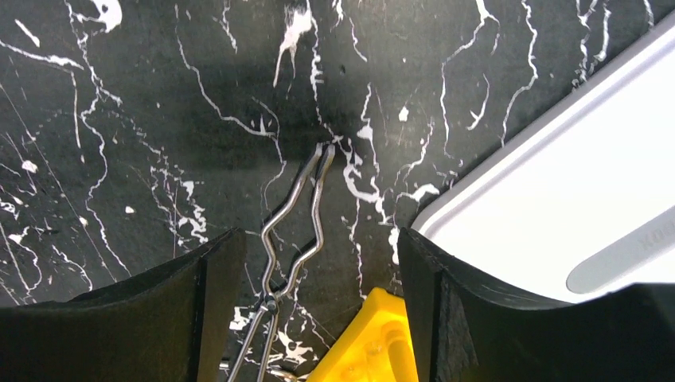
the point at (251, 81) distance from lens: 16.0 cm
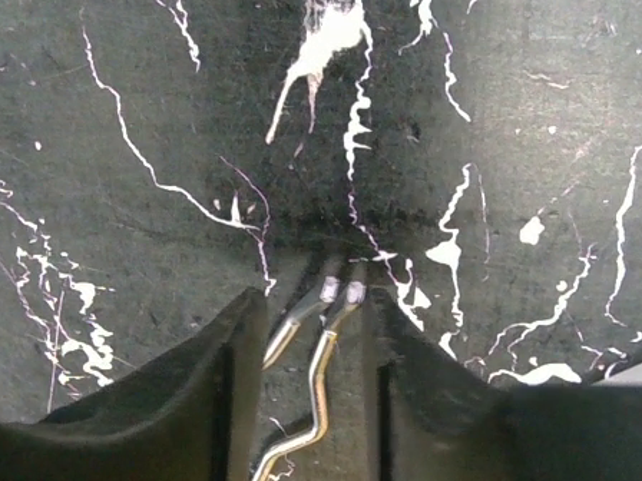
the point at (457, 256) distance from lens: 15.1 cm
